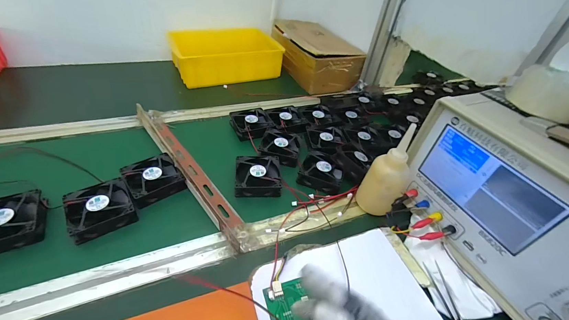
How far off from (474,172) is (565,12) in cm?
25.5

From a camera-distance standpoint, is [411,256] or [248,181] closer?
[411,256]

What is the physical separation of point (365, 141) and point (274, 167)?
223 millimetres

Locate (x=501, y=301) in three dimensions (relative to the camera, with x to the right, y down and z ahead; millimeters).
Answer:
(277, 181, 337)

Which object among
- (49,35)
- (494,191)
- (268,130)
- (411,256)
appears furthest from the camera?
(49,35)

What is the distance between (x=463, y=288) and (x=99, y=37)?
112.0cm

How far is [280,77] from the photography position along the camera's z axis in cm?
78.6

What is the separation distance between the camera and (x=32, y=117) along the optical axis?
28.38 inches

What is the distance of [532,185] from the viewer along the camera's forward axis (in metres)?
0.290

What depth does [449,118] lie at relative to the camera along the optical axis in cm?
35.8

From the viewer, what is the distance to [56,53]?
2.455ft

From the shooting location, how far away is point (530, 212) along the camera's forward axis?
296 mm

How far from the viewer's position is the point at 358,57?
28.44 inches

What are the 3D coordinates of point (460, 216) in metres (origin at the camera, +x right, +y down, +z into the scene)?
(0.248, 0.079, 0.372)

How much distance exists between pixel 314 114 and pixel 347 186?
21.3 centimetres

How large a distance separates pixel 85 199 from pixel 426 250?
19.86 inches

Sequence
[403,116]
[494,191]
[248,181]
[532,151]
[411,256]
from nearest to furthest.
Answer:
[532,151] → [494,191] → [411,256] → [248,181] → [403,116]

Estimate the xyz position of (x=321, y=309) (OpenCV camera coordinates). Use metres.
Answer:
(0.025, 0.100, 0.176)

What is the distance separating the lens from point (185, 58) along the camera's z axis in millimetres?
633

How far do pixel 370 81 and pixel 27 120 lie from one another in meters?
0.944

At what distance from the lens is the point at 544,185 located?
10.97 inches

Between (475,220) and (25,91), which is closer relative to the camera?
(475,220)

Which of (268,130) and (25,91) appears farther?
(25,91)
